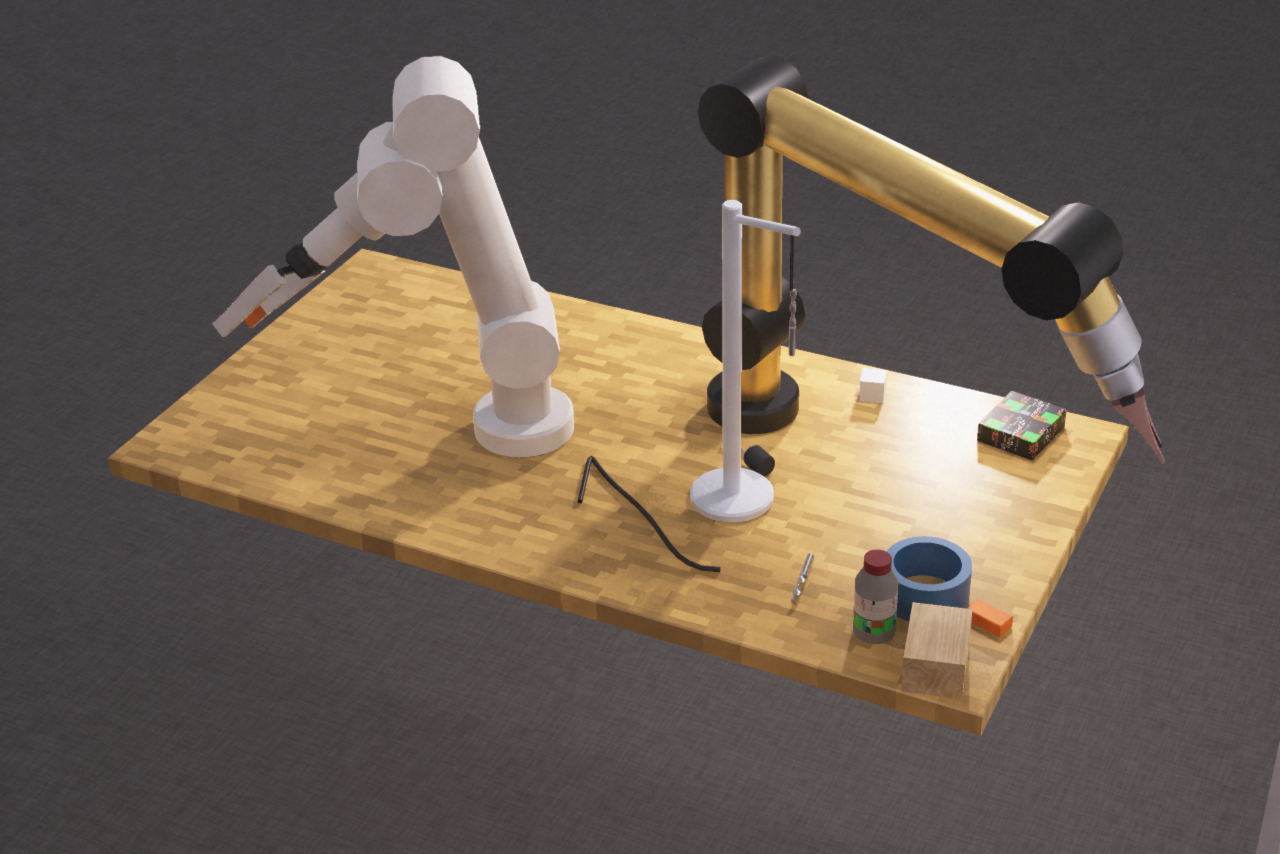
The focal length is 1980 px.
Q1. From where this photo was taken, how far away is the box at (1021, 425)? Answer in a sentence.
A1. I'd say 8.1 feet.

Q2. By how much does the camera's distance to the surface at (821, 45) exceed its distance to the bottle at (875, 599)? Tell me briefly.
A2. Roughly 11.6 feet farther from the camera.

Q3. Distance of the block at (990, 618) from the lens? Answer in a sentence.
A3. I'd say 7.1 feet.

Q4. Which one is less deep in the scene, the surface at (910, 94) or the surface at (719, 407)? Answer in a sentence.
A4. I'd say the surface at (719, 407).

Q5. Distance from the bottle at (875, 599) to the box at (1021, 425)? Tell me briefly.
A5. Just about 1.4 feet.

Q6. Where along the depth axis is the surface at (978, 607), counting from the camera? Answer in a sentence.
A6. I'd say 7.2 feet.

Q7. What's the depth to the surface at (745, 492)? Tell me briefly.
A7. 7.8 feet or so.

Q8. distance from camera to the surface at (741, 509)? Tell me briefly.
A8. Roughly 7.7 feet from the viewpoint.

